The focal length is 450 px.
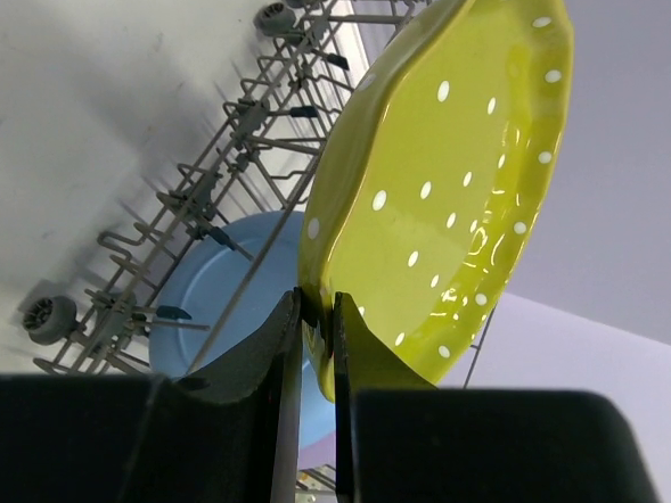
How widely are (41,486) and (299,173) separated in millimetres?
519

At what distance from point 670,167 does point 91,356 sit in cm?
64.0

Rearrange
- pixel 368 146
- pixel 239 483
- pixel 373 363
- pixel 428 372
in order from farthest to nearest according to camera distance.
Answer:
pixel 428 372
pixel 368 146
pixel 373 363
pixel 239 483

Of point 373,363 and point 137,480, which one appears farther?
point 373,363

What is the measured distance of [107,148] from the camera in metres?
0.342

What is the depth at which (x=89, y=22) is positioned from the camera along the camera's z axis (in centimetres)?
30.4

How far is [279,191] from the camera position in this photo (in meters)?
0.509

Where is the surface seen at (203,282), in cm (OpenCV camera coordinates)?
(-10.2, 2.4, 34.6)

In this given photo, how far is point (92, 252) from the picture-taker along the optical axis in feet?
1.171

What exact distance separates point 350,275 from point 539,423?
0.445 ft

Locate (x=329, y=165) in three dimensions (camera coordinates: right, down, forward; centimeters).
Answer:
(-0.2, -2.5, 13.1)

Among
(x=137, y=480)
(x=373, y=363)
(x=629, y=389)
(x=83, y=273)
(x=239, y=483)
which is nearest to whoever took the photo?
(x=137, y=480)

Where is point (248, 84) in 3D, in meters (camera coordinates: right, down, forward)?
(-0.087, -0.168, 0.448)

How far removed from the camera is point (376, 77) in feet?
0.415

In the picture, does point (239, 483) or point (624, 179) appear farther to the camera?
point (624, 179)

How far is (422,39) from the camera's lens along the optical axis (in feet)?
0.405

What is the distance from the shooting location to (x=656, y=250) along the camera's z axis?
677mm

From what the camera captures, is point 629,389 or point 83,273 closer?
point 83,273

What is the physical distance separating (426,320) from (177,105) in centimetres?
28.4

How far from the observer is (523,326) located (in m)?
1.030

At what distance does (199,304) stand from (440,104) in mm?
240

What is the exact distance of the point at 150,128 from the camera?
0.368 m

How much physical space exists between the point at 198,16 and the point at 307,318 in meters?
0.336
